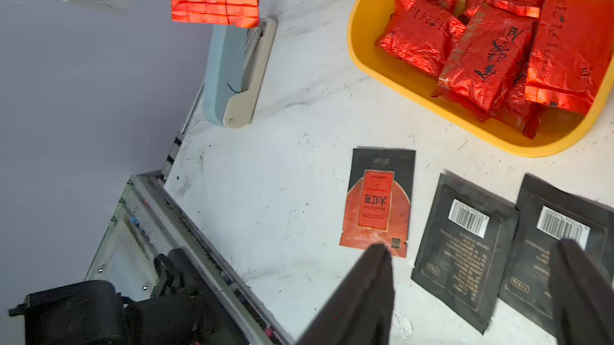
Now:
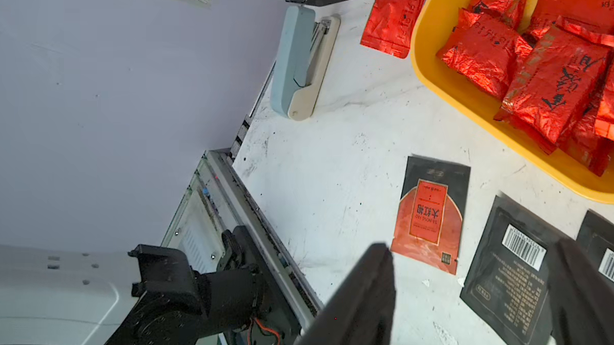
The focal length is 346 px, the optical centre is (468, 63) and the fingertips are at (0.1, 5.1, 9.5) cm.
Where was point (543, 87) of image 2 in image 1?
[475, 60]
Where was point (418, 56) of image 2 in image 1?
[355, 44]
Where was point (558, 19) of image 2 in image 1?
out of view
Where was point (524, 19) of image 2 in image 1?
[459, 2]
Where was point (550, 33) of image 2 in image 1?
[481, 11]
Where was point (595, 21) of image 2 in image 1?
out of view
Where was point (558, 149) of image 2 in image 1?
[493, 117]
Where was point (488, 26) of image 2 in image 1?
[423, 10]
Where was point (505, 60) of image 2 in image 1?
[441, 40]
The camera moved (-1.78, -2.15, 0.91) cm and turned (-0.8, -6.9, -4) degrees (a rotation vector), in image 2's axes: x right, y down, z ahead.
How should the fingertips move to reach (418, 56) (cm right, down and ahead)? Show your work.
In image 1: (355, 44)
Lens distortion: small
Corrected for the turn = (355, 44) rotated by (0.8, 6.9, 4) degrees = (401, 34)
Parallax in y = 34 - 56 = -22 px
Pixels from centre = 34 - 63 = -29 px
Depth = (focal length × move down - pixels from centre × move ahead) / parallax = (346 × (-2.15) - (-29) × 0.91) / (-22) = (-743.9 - (-26.39)) / (-22) = -717.51 / (-22) = 32.6 cm
Right of the camera = (x - centre x) × depth / focal length = (418 - 468) × 32.6 / 346 = -4.7 cm
Down from the camera = (y - centre y) × depth / focal length = (56 - 63) × 32.6 / 346 = -0.7 cm
Offset = (right, down, depth) - fingertips = (-4.7, -0.7, 32.6) - (0.1, 5.1, 9.5) = (-4.8, -5.8, 23.1) cm
If I closed now, would that point be between the fingertips? no
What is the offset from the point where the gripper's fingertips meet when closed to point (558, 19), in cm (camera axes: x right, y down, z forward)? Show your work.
In image 1: out of view, so can't triangulate
Depth ≈ 28.7 cm
Right of the camera ≈ 7.5 cm
Down from the camera ≈ -3.4 cm
Offset = (right, down, depth) - fingertips = (7.5, -3.4, 28.7) - (0.1, 5.1, 9.5) = (7.4, -8.5, 19.2) cm
If I closed now, would that point be between the fingertips? no
